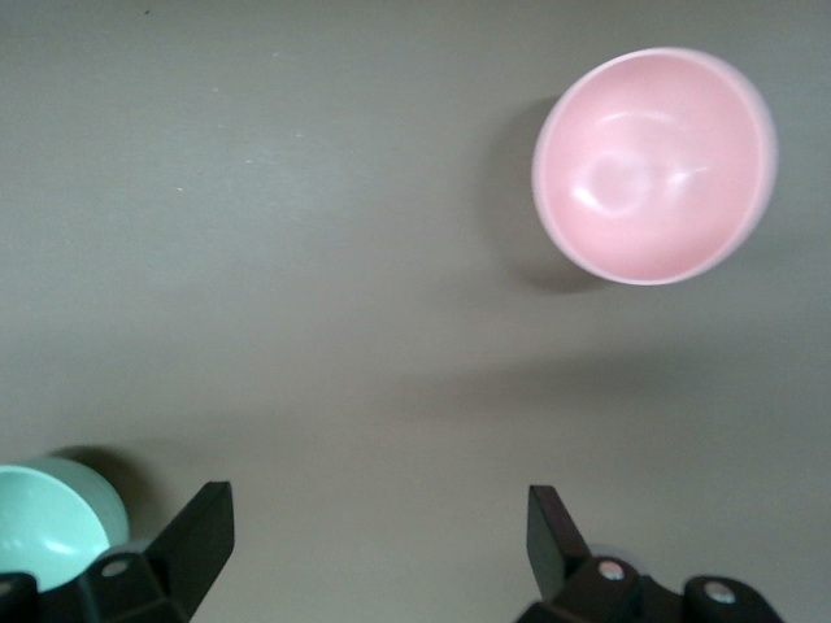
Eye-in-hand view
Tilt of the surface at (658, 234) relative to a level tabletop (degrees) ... 32°
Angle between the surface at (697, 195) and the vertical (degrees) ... 49°
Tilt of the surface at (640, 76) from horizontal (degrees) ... 54°
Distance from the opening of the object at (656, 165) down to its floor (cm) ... 4.2 centimeters
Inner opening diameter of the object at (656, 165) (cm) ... 13.0 centimeters
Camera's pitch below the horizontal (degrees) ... 79°
